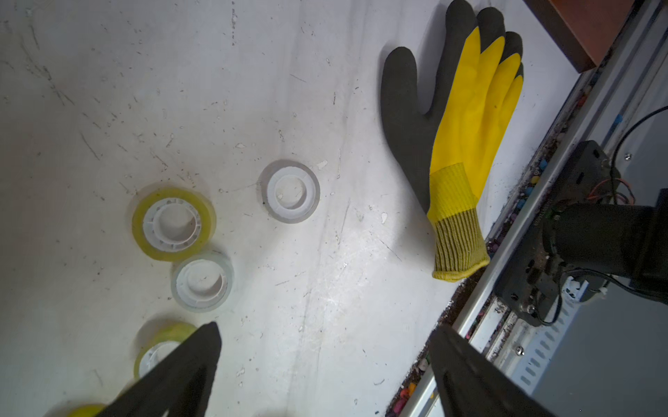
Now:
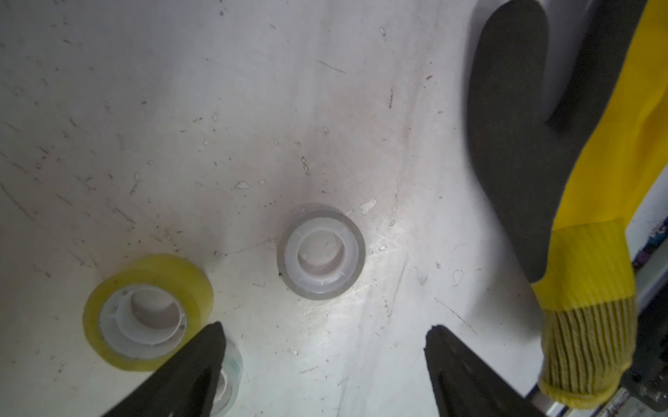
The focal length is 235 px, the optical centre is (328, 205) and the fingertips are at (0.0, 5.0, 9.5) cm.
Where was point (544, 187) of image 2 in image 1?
[423, 149]
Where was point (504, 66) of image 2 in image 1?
[395, 81]
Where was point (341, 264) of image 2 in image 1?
[304, 201]
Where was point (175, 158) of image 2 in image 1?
[198, 126]
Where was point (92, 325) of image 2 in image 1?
[137, 224]
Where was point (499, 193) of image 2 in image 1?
[401, 156]
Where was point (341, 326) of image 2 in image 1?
[305, 249]
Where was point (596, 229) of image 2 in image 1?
[449, 169]
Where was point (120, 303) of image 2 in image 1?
[154, 216]
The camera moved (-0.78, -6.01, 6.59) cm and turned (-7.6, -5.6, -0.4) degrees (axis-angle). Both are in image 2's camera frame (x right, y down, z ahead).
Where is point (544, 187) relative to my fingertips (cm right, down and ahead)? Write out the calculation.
In image 1: (423, 149)
Lens distortion: small
Without the rotation = (423, 149) rotated by (7.6, 5.6, 0.4) degrees = (456, 112)
Parallax in x = 456 − 544 = -88 px
Pixels from centre = 456 − 328 = 128 px
Depth = (focal length × move right − pixels from centre × move ahead) / parallax = (235 × (-0.78) − 128 × 6.59) / (-88) = (-183.3 − 843.52) / (-88) = -1026.82 / (-88) = 11.7 cm
Right of the camera = (x − centre x) × depth / focal length = (544 − 328) × 11.7 / 235 = 10.8 cm
Down from the camera = (y − centre y) × depth / focal length = (187 − 205) × 11.7 / 235 = -0.9 cm
Offset = (right, down, depth) − fingertips = (10.8, -0.9, 11.7) − (0.0, 5.0, 9.5) = (10.8, -5.9, 2.2) cm
Is that point where the fingertips would close? no
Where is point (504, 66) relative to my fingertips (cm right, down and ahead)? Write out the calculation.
In image 1: (395, 81)
Lens distortion: small
Without the rotation = (395, 81) rotated by (7.6, 5.6, 0.4) degrees = (429, 33)
Parallax in x = 429 − 504 = -75 px
Pixels from centre = 429 − 328 = 101 px
Depth = (focal length × move right − pixels from centre × move ahead) / parallax = (235 × (-0.78) − 101 × 6.59) / (-75) = (-183.3 − 665.59) / (-75) = -848.89 / (-75) = 11.3 cm
Right of the camera ≈ 8.5 cm
Down from the camera ≈ -6.3 cm
Offset = (right, down, depth) − fingertips = (8.5, -6.3, 11.3) − (0.0, 5.0, 9.5) = (8.5, -11.3, 1.8) cm
Is that point where the fingertips would close? no
